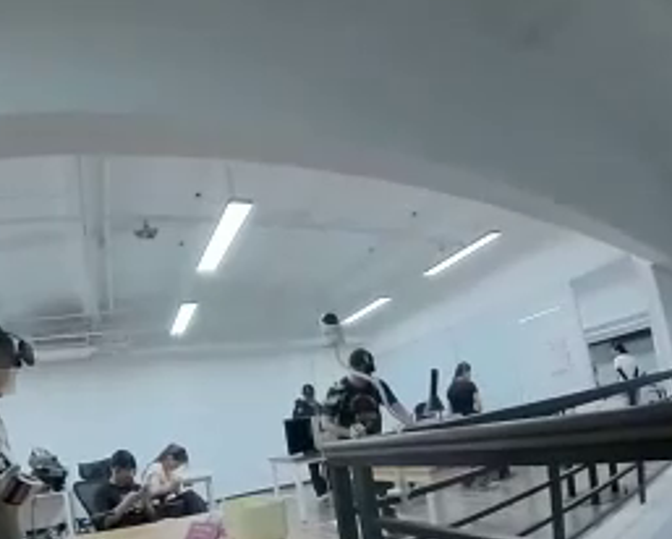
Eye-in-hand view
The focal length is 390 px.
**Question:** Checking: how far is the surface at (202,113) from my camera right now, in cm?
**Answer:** about 142 cm

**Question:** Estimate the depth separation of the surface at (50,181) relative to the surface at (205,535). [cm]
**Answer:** about 209 cm

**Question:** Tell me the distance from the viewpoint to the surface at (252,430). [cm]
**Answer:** about 510 cm

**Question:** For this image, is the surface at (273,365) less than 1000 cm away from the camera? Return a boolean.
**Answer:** true

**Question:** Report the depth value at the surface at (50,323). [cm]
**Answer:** about 475 cm

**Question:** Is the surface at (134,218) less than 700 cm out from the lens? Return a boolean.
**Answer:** true

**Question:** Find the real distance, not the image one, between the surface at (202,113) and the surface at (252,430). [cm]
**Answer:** about 467 cm

